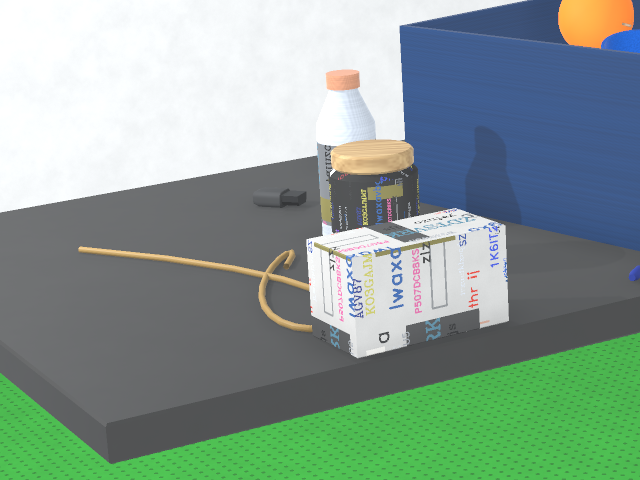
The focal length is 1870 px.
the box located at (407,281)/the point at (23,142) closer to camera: The box located at (407,281).
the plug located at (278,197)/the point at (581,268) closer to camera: The point at (581,268).
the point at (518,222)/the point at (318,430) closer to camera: The point at (518,222).
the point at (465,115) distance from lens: 6 ft.
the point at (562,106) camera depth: 5 ft.
